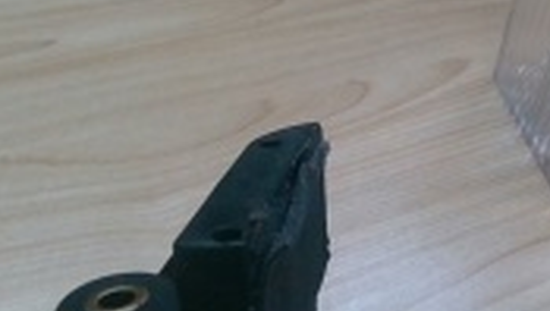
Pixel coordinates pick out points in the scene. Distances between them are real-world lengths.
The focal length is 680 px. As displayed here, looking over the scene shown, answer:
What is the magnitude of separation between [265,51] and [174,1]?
0.051 m

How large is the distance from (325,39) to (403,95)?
4.7cm

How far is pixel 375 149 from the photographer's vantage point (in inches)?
10.78

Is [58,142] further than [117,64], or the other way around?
[117,64]

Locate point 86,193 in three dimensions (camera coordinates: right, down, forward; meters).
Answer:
(-0.065, 0.013, 0.263)

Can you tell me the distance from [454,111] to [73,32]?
165mm

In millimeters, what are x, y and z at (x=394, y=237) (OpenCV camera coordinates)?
(44, 30, 249)

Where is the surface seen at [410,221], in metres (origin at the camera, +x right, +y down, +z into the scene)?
(0.051, 0.025, 0.253)

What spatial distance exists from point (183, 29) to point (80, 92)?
5.2 cm

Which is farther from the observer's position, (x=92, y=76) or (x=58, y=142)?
(x=92, y=76)

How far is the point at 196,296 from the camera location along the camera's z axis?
0.075 meters

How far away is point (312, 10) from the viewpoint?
1.062 feet

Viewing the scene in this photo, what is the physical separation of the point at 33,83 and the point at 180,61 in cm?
5.6

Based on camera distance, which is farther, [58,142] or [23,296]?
[58,142]

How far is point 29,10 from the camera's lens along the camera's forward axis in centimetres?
32.0

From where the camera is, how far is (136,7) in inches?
12.73

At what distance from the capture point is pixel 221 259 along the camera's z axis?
7.3 cm

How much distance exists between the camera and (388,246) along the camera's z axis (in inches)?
9.73

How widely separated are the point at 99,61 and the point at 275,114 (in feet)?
0.251

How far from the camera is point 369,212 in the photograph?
10.08 inches

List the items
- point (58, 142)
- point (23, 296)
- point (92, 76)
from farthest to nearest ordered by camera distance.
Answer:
1. point (92, 76)
2. point (58, 142)
3. point (23, 296)

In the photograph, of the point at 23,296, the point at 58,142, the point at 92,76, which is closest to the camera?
the point at 23,296

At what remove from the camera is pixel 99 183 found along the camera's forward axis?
0.871 feet
